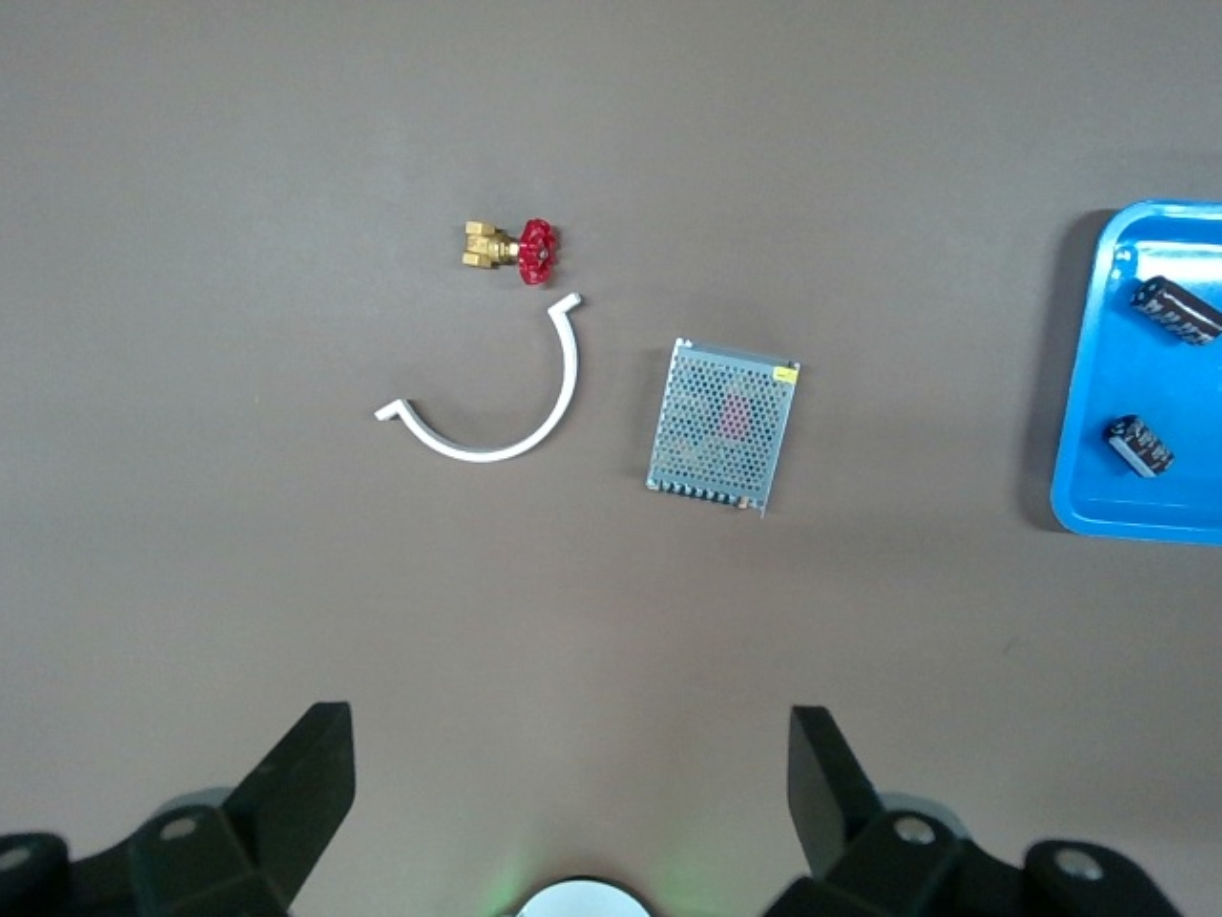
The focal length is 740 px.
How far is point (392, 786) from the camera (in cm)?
72.1
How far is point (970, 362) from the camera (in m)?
0.61
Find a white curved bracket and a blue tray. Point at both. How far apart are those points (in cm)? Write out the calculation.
White curved bracket: pixel (401, 409), depth ≈ 62.4 cm
Blue tray: pixel (1131, 371), depth ≈ 60.5 cm
Offset in the image plane ≈ 60.7 cm
Depth offset = 62.4 - 60.5 = 1.9 cm
Distance = sqrt(offset in the image plane^2 + depth offset^2) = sqrt(60.7^2 + 1.9^2) = 60.7 cm
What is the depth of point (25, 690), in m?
0.72
